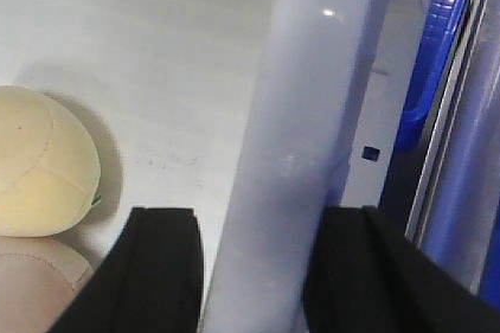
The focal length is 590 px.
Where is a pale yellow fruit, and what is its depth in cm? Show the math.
Pixel: (8, 164)
Endpoints: (9, 87), (9, 235)
Apparent size = 235 − 87 = 148 px
Real size ≈ 7.1 cm
Distance = focal length × real size ÷ apparent size = 590 × 7.1 ÷ 148 = 28.3 cm
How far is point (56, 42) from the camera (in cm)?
34.9
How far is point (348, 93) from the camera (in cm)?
9.5
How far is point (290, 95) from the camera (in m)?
0.10
